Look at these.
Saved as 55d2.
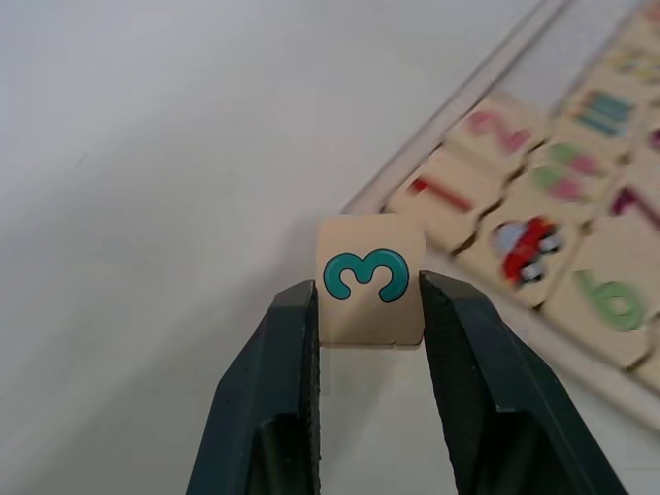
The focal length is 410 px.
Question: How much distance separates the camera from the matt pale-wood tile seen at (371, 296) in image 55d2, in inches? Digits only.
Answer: 3.8

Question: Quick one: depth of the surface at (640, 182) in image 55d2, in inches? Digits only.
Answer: 5.6

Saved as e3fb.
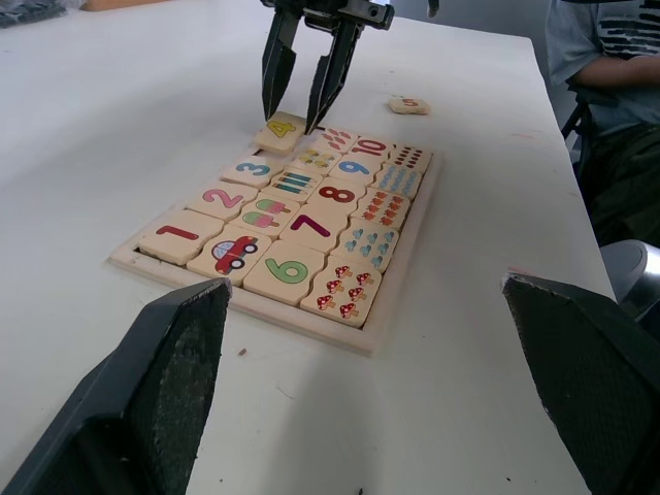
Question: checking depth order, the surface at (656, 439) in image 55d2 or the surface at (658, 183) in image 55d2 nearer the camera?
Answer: surface at (656, 439) in image 55d2

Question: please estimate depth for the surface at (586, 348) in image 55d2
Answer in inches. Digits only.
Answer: 4.5

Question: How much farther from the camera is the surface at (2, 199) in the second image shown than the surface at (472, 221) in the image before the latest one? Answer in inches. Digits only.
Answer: 3.2

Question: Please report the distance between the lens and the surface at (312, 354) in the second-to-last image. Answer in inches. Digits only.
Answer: 2.9

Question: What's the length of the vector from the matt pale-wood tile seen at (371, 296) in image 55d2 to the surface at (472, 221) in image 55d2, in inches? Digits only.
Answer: 2.3

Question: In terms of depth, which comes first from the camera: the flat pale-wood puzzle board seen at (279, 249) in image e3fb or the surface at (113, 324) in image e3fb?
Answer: surface at (113, 324) in image e3fb

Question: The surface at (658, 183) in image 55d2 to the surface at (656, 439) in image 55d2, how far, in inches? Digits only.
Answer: 3.5

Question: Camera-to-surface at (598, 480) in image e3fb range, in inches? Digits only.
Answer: 2.7

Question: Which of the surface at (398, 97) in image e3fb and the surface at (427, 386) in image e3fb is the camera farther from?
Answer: surface at (398, 97) in image e3fb

